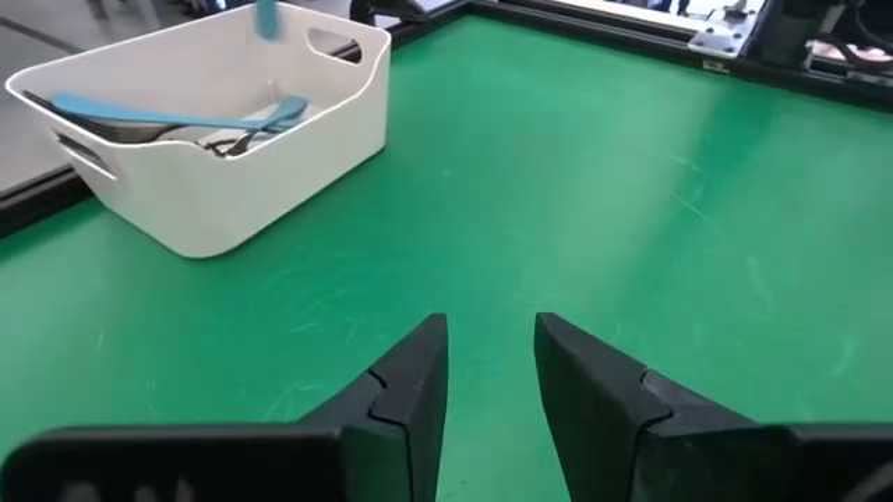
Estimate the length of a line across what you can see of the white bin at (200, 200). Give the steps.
True size ≈ 19.8 cm
Edge pixels: (79, 173), (387, 86)
Size in the image = √((387 − 79)² + (173 − 86)²) = 320 px
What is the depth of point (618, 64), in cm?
49.1
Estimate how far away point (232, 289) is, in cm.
25.3
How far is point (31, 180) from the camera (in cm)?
29.4
